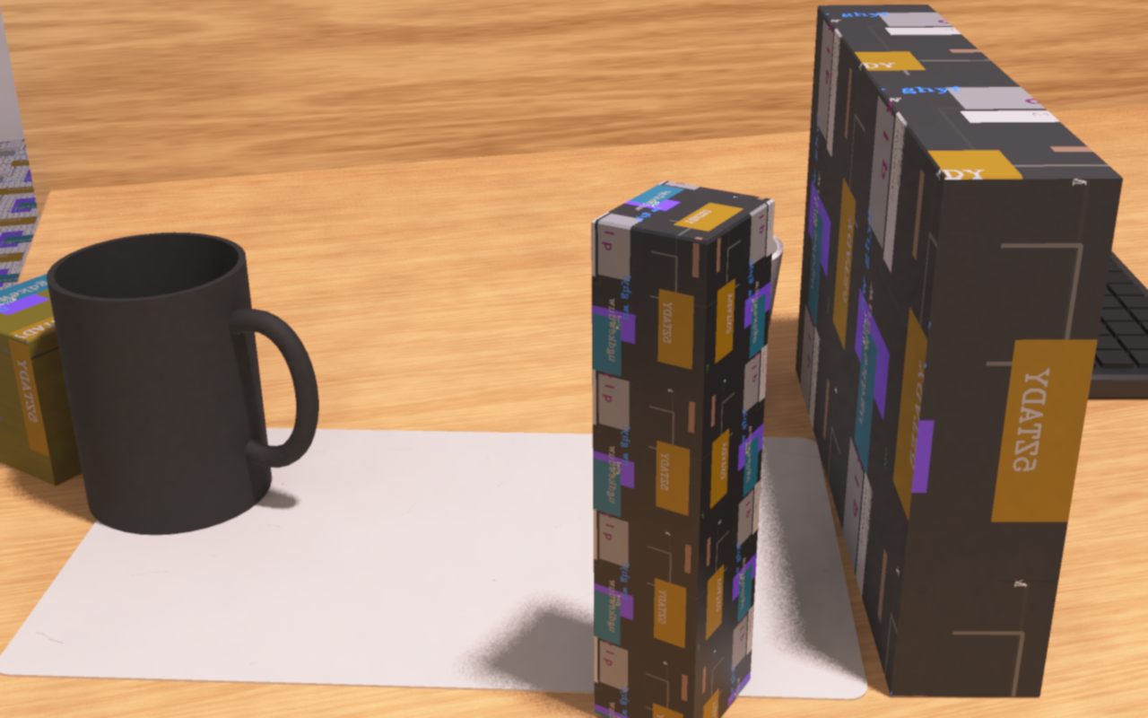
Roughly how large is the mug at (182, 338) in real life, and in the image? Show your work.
Physical size ≈ 13.7 cm
Edges: (163, 232), (217, 524)
Apparent size = √((217 - 163)² + (524 - 232)²) = 297 px
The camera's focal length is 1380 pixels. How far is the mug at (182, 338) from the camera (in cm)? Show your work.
Distance = focal length × physical size / apparent size = 1380 × 13.7 / 297 = 63.7 cm
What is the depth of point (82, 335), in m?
0.57
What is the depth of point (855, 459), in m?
0.57
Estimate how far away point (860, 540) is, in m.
0.56
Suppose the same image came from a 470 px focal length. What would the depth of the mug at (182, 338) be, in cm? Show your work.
Distance = focal length × physical size / apparent size = 470 × 13.7 / 297 = 21.7 cm
